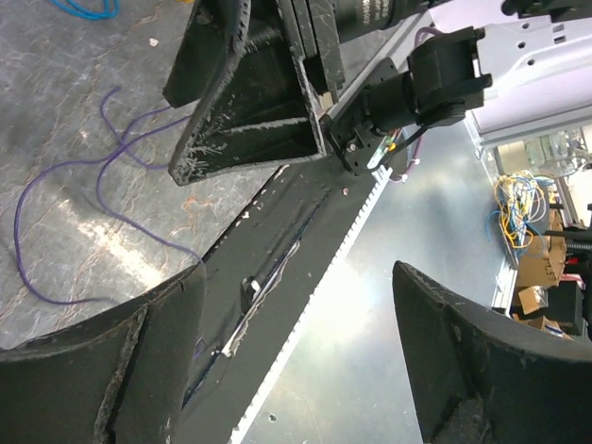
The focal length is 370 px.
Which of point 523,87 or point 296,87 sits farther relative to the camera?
point 523,87

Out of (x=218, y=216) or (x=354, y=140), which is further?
(x=354, y=140)

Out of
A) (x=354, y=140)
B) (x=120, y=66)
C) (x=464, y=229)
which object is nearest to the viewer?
(x=120, y=66)

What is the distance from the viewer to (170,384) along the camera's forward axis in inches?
4.28

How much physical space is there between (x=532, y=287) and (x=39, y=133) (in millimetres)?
3110

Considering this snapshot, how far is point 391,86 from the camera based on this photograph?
1.413 feet

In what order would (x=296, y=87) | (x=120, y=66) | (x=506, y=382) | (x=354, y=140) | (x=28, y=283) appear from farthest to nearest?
1. (x=354, y=140)
2. (x=120, y=66)
3. (x=28, y=283)
4. (x=296, y=87)
5. (x=506, y=382)

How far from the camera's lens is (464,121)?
2.276ft

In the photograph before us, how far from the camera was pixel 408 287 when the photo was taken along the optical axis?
0.412 feet

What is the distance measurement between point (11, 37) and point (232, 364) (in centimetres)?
27.7

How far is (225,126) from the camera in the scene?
174 mm

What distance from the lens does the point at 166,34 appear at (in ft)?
0.999

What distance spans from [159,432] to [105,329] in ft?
0.124

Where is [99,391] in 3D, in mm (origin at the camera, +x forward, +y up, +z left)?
(71, -33, 38)

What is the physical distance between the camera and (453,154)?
649mm

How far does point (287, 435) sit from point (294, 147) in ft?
0.925

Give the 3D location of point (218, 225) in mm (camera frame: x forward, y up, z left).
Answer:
(319, -3, 66)

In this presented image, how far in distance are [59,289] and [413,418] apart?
1.466 feet

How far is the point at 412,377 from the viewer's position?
12.1 centimetres

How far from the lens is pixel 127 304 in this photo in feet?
0.333

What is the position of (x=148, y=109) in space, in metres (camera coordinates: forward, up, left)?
(0.288, 0.087, 0.114)

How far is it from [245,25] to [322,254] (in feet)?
0.943

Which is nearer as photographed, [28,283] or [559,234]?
[28,283]
